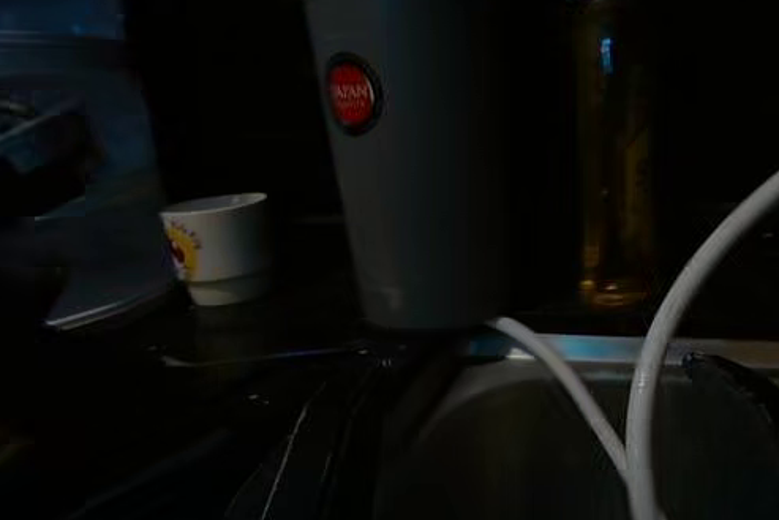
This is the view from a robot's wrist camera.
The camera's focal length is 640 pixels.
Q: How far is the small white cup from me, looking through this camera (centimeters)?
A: 51.2 cm.
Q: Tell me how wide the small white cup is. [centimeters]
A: 7.4 cm.
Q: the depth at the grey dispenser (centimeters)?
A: 39.3 cm.
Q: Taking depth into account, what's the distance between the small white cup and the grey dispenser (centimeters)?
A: 21.4 cm.
